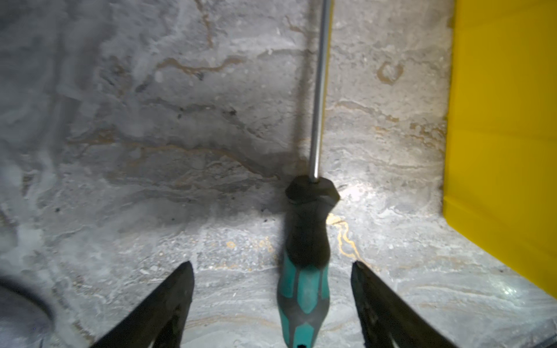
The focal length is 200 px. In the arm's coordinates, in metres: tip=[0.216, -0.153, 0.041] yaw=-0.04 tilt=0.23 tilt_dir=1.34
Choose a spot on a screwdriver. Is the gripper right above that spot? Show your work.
Screwdriver: at (302, 293)
Spot straight below the gripper: (271, 234)
Gap right in the image ≈ 0.017 m
Gap up in the image ≈ -0.017 m
Image right, in the arm's axes = (cos(yaw), sin(yaw)) = (cos(-0.04), sin(-0.04)) = (0.999, -0.040)
Image up, in the arm's axes = (-sin(yaw), cos(yaw)) = (0.040, 0.999)
Move = gap right × image right + gap up × image up = 0.017 × (0.999, -0.040) + (-0.017) × (0.040, 0.999) = (0.016, -0.018) m
Target = tip + move = (0.216, -0.153) + (0.016, -0.018) = (0.232, -0.171) m
Length of the move = √(0.016² + (-0.018)²) = 0.024 m
Lined up (within 0.02 m)? 0.024 ≥ 0.02, so no
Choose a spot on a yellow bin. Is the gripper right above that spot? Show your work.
Yellow bin: at (499, 204)
Spot straight below the gripper: (271, 234)
Gap right in the image ≈ 0.110 m
Gap up in the image ≈ 0.033 m
Image right, in the arm's axes = (cos(yaw), sin(yaw)) = (cos(-0.04), sin(-0.04)) = (0.999, -0.040)
Image up, in the arm's axes = (-sin(yaw), cos(yaw)) = (0.040, 0.999)
Move = gap right × image right + gap up × image up = 0.110 × (0.999, -0.040) + 0.033 × (0.040, 0.999) = (0.111, 0.029) m
Target = tip + move = (0.216, -0.153) + (0.111, 0.029) = (0.327, -0.124) m
Length of the move = √(0.111² + 0.029²) = 0.115 m
Lined up (within 0.02 m)? 0.115 ≥ 0.02, so no
